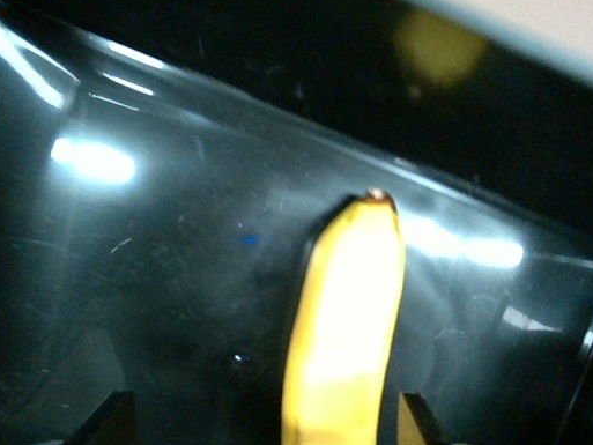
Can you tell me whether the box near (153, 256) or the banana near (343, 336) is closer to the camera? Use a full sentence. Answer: The nearer to the camera, of the box near (153, 256) and the banana near (343, 336), is the banana.
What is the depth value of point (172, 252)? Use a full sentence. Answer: Looking through the camera, point (172, 252) is about 0.191 m away.
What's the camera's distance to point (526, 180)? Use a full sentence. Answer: The distance from the camera to point (526, 180) is 0.173 m.
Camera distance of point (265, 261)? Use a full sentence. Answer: The camera sees point (265, 261) at a depth of 0.194 m.
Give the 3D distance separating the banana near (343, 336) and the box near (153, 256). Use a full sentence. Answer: Going straight from the banana near (343, 336) to the box near (153, 256) covers 0.089 m.
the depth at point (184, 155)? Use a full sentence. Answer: Seen from the camera, point (184, 155) lies at a depth of 0.192 m.
